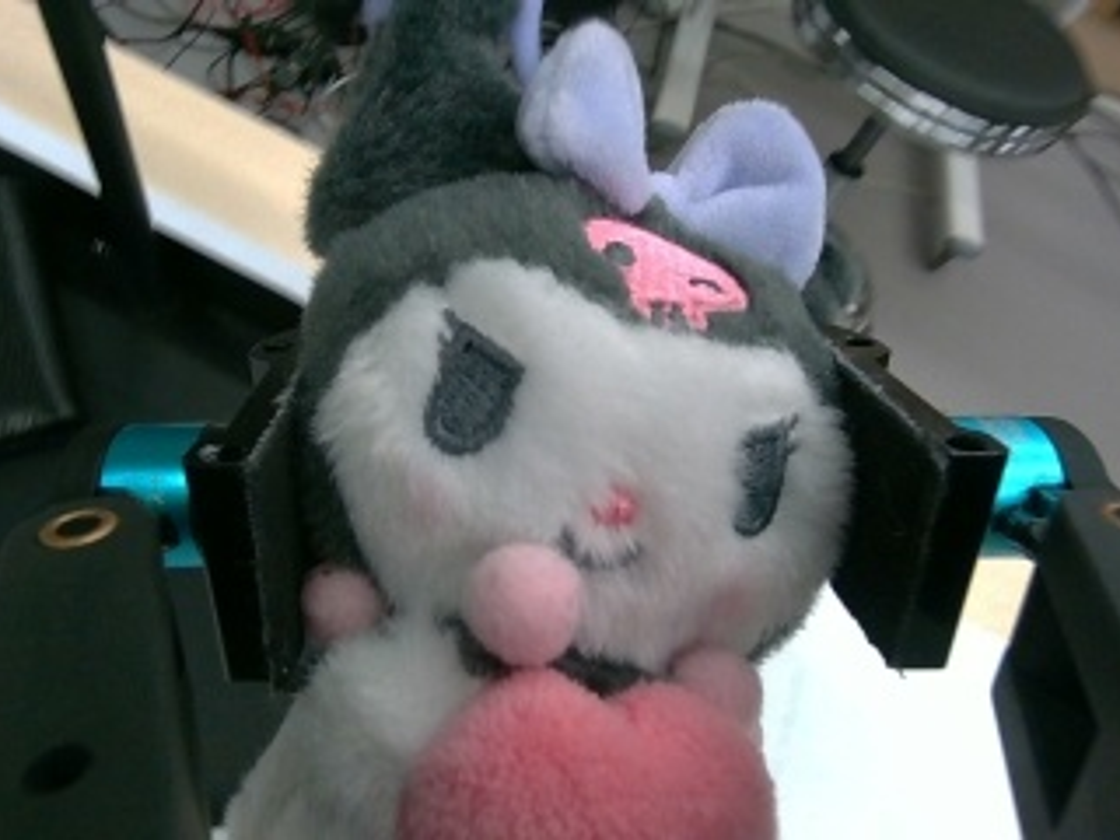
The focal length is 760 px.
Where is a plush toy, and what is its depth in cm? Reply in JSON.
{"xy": [558, 418], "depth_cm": 7.5}
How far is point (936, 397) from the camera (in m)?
1.22
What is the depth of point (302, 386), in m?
0.09
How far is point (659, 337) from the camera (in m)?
0.08
